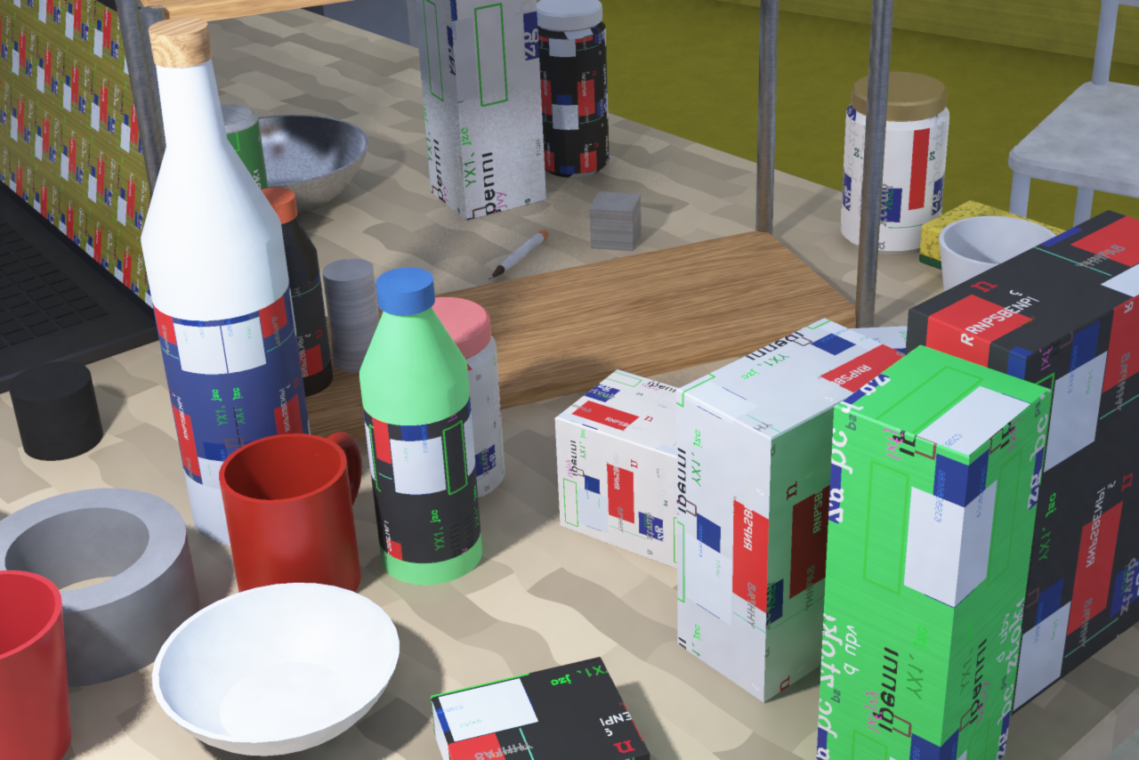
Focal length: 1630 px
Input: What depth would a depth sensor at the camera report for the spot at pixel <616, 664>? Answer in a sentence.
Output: The spot at pixel <616, 664> sits about 85.3 cm away.
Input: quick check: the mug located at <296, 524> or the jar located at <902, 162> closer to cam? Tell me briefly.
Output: The mug.
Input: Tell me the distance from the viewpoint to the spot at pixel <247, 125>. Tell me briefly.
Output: 118.7 cm.
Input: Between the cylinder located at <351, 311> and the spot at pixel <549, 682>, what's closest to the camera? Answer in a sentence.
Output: The spot at pixel <549, 682> is closer.
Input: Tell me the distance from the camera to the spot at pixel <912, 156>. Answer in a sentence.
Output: It's roughly 121.1 cm from the lens.
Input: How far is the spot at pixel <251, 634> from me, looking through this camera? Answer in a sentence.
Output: It's 86.1 cm away.
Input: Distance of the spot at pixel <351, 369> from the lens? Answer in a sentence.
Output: It's 110.8 cm away.
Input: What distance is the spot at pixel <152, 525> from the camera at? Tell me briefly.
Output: Approximately 89.5 cm.
